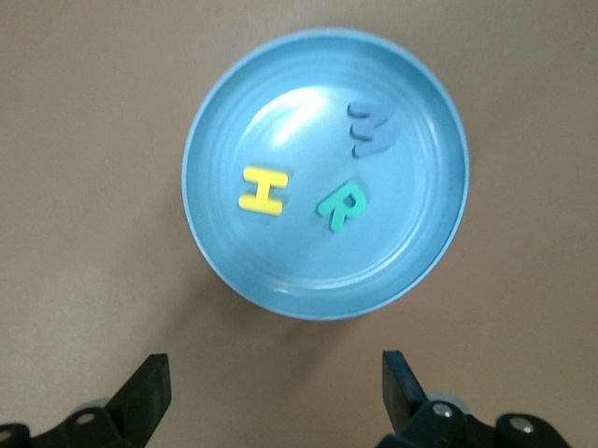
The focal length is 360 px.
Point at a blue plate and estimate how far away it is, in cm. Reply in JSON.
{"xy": [216, 247], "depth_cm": 25.8}
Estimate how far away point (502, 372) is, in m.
0.325
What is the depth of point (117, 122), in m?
0.251
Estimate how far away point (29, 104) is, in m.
0.243
